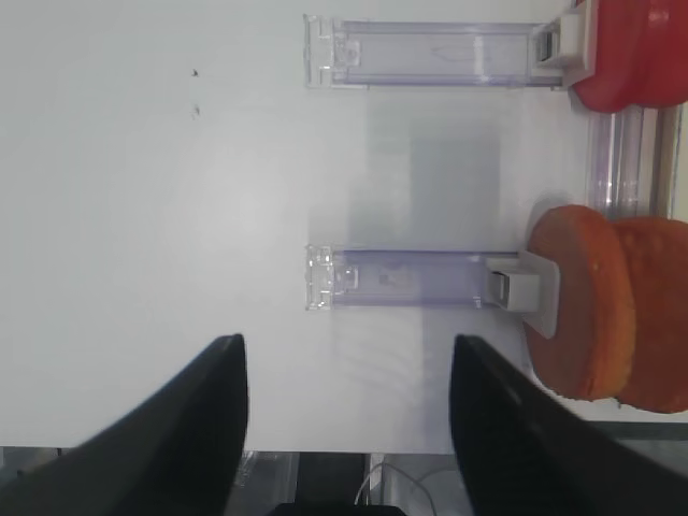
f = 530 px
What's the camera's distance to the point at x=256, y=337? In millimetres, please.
approximately 321mm

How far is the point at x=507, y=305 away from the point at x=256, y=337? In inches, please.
approximately 5.8in

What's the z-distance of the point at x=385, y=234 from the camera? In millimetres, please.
approximately 313mm

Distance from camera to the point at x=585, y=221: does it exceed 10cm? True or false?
true

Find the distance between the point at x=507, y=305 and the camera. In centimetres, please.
approximately 27.6cm

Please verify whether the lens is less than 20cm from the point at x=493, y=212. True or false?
false

